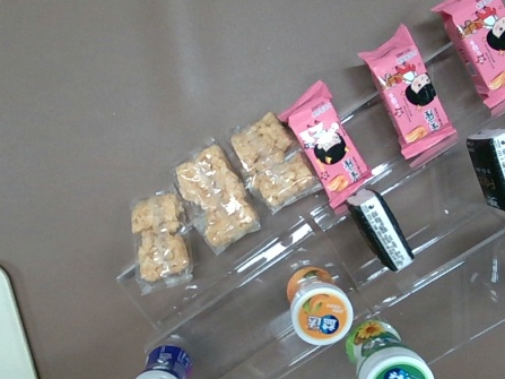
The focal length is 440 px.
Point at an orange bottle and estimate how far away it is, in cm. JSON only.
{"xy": [319, 307], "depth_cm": 38.6}
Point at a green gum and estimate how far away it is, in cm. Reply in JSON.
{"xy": [392, 371], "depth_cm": 33.0}
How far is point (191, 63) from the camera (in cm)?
50.8
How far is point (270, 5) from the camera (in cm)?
49.2
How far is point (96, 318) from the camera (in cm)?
57.5
